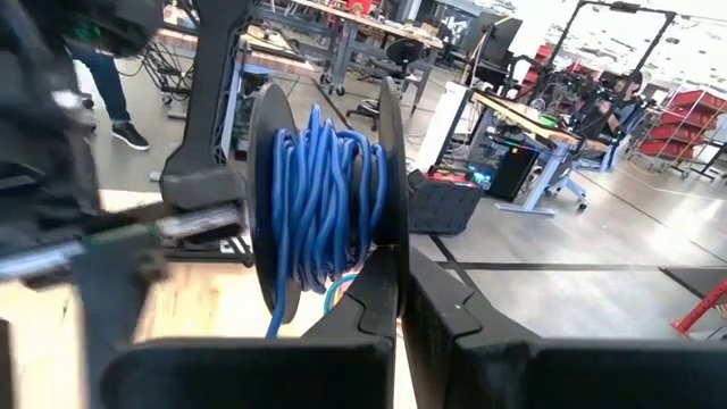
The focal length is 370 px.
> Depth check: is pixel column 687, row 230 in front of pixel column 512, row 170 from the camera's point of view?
no
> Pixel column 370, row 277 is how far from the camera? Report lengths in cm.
8 cm
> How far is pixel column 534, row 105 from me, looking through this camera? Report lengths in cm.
331 cm
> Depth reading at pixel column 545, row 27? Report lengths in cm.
345 cm
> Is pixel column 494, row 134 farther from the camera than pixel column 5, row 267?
yes
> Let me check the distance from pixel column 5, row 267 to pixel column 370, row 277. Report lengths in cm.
17 cm
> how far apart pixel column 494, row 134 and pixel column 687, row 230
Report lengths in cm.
255 cm
